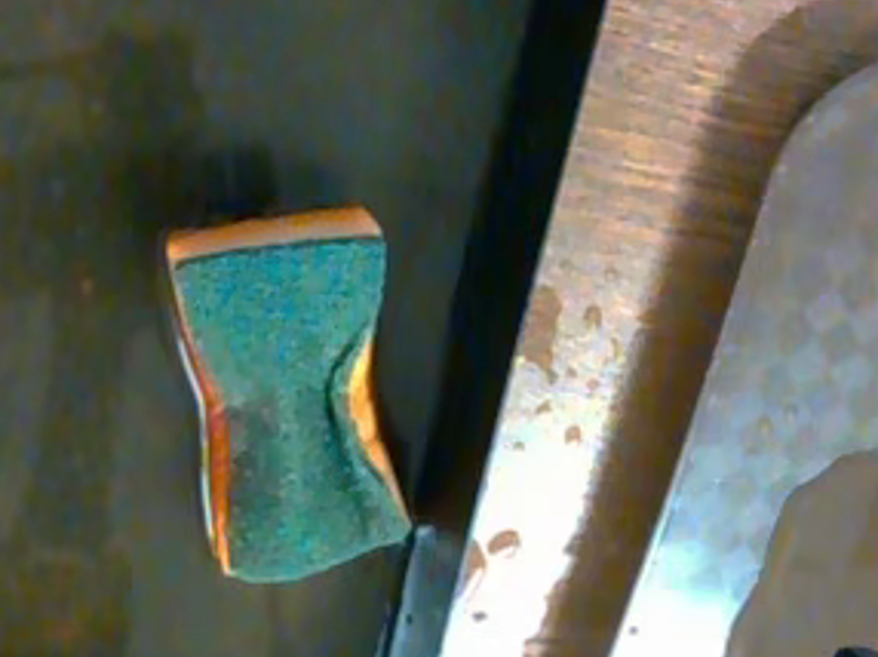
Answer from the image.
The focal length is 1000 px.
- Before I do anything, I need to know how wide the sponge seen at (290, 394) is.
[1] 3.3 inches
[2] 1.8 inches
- 2
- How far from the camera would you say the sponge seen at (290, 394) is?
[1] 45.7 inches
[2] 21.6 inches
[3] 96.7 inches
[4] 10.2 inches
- 4
